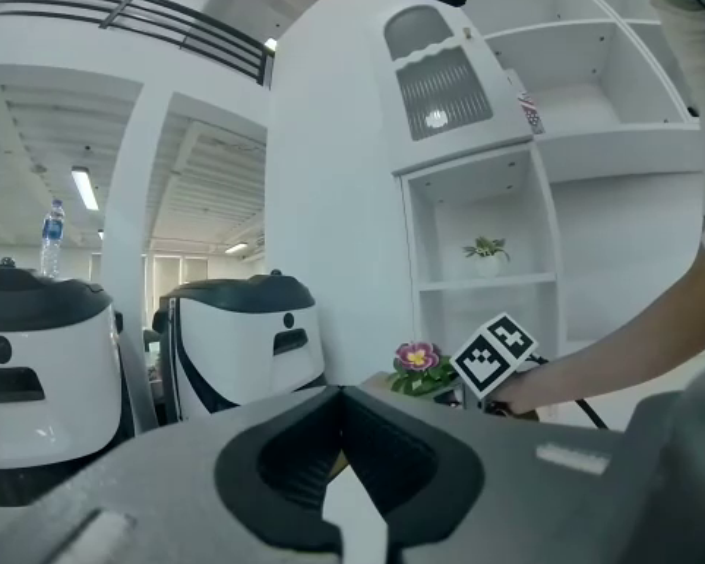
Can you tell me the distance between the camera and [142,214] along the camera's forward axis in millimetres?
868

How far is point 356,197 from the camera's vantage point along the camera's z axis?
975 mm

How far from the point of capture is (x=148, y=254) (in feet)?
12.66

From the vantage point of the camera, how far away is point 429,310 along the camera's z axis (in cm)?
51.8

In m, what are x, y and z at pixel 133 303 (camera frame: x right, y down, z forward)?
(-1.113, 0.112, 0.828)

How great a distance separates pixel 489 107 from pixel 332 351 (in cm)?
108.6

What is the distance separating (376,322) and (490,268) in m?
0.57

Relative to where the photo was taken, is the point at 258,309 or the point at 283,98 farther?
the point at 283,98

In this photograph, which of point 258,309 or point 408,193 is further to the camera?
point 258,309

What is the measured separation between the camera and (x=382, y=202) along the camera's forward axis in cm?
89.2

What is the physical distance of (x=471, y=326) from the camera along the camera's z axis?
663 mm

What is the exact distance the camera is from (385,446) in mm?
70

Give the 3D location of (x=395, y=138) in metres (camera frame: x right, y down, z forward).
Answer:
(0.105, -0.338, 0.463)

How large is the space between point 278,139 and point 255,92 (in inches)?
24.57

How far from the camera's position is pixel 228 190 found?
285.0 centimetres

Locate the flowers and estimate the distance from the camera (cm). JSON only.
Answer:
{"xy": [419, 360], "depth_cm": 34.9}

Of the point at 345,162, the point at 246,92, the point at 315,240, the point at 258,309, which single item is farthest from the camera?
the point at 246,92

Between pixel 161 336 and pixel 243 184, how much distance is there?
8.981 ft
